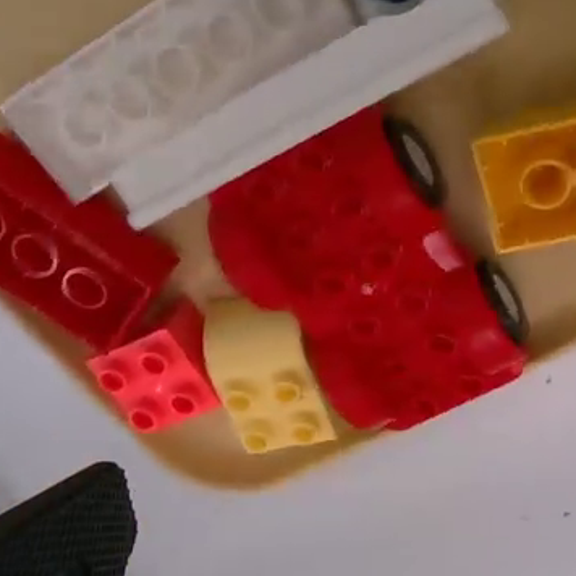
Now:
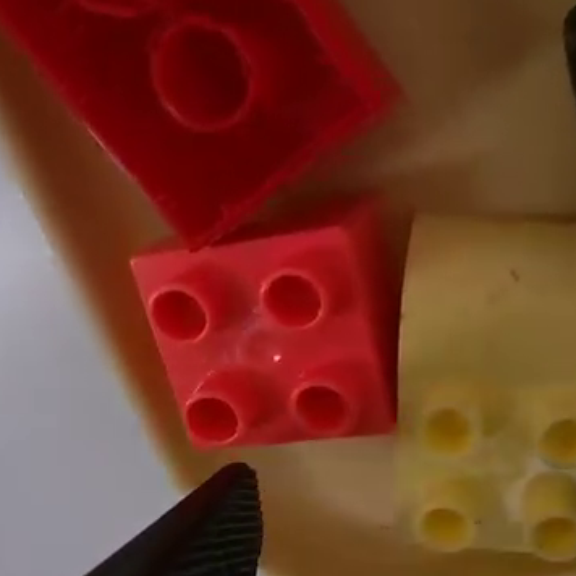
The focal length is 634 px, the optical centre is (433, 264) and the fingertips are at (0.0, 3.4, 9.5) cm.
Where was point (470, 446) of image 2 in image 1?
[250, 406]
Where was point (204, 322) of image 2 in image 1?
[122, 382]
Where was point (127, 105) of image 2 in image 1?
[59, 305]
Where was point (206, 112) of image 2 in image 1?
[91, 301]
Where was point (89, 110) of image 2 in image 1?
[45, 311]
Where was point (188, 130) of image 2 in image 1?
[87, 309]
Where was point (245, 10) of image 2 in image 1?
[92, 261]
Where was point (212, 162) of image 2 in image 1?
[101, 318]
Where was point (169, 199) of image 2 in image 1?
[88, 337]
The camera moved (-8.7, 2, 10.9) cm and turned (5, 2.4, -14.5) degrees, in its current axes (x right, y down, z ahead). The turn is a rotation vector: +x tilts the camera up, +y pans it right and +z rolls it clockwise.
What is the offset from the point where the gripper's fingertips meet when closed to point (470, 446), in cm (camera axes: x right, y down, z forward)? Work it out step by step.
Same point in image 1: (250, 406)
Lens distortion: small
With the camera's turn undone = (250, 406) rotated by (-5, -2.4, 14.5) degrees = (179, 411)
Disparity in x = 179 - 470 = -291 px
Pixels from centre = 179 - 433 = -254 px
Depth = (focal length * move right - pixels from centre * move ahead) / disparity = (634 * (-8.7) - (-254) * 10.9) / (-291) = (-5515.8 - (-2768.6)) / (-291) = -2747.2 / (-291) = 9.4 cm
Right of the camera = (x - centre x) * depth / focal length = (470 - 433) * 9.4 / 634 = 0.5 cm
Down from the camera = (y - centre y) * depth / focal length = (446 - 264) * 9.4 / 634 = 2.7 cm
Offset = (right, down, depth) - fingertips = (0.5, 2.7, 9.4) - (0.0, 3.4, 9.5) = (0.5, -0.7, -0.1) cm
If I closed now, would that point be between the fingertips? yes
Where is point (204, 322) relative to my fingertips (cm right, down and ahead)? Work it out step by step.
Same point in image 1: (122, 382)
Lens distortion: small
With the camera's turn undone = (122, 382) rotated by (-5, -2.4, 14.5) degrees = (56, 354)
Disparity in x = 56 - 204 = -148 px
Pixels from centre = 56 - 433 = -377 px
Depth = (focal length * move right - pixels from centre * move ahead) / disparity = (634 * (-8.7) - (-377) * 10.9) / (-148) = (-5515.8 - (-4109.3)) / (-148) = -1406.5 / (-148) = 9.5 cm
Right of the camera = (x - centre x) * depth / focal length = (204 - 433) * 9.5 / 634 = -3.4 cm
Down from the camera = (y - centre y) * depth / focal length = (322 - 264) * 9.5 / 634 = 0.9 cm
Offset = (right, down, depth) - fingertips = (-3.4, 0.9, 9.5) - (0.0, 3.4, 9.5) = (-3.4, -2.5, 0.0) cm
If I closed now, would that point be between the fingertips? no
